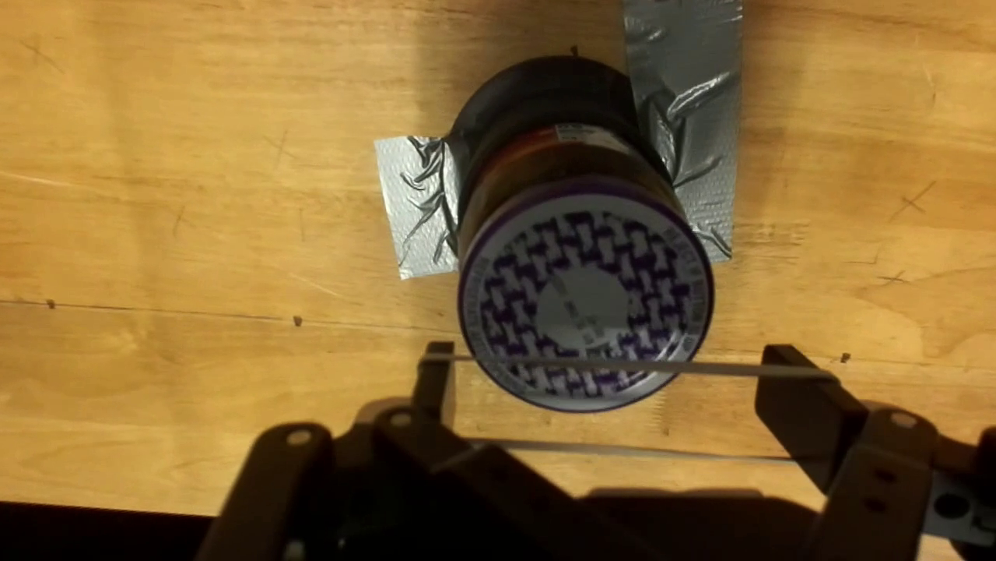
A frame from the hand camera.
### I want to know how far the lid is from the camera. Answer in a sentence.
The image puts the lid at a depth of 0.141 metres.

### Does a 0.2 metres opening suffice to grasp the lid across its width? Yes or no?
Yes.

